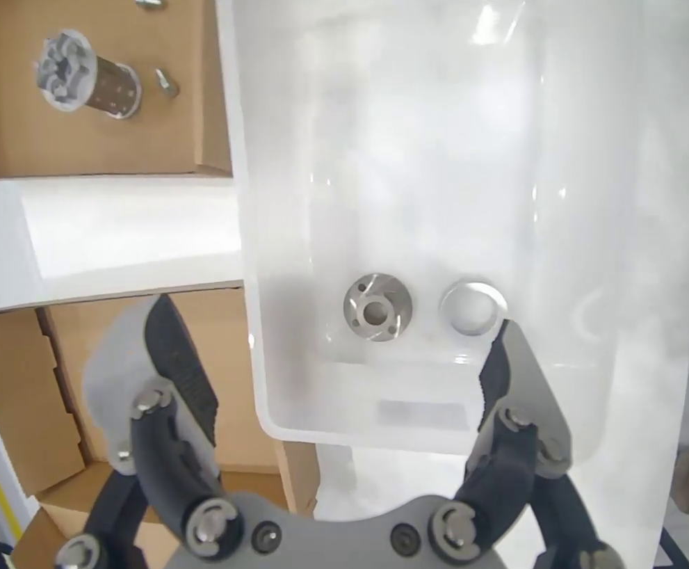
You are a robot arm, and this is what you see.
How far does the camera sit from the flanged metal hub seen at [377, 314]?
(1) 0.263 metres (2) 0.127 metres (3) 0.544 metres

(1) 0.263 metres

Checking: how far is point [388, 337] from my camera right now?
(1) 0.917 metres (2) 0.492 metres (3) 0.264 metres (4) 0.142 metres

(3) 0.264 metres

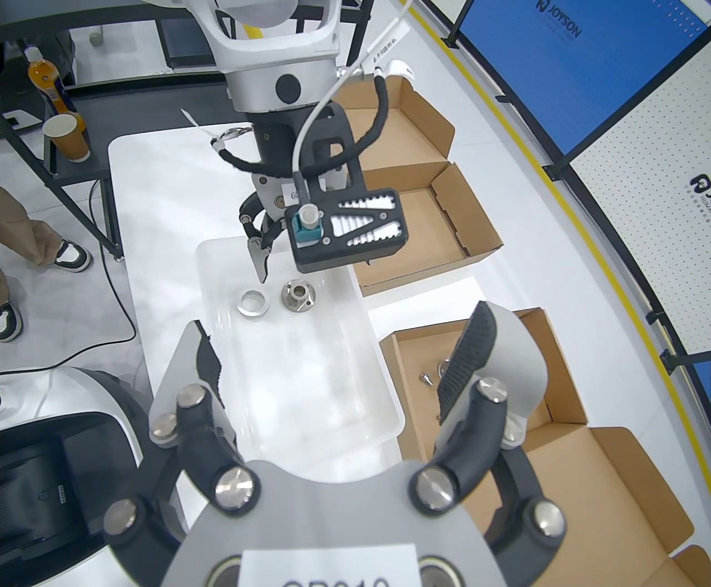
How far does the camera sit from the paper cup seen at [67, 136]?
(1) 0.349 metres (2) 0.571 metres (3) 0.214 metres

(2) 0.571 metres

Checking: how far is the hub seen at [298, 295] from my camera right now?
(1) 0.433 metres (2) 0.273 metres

(1) 0.433 metres

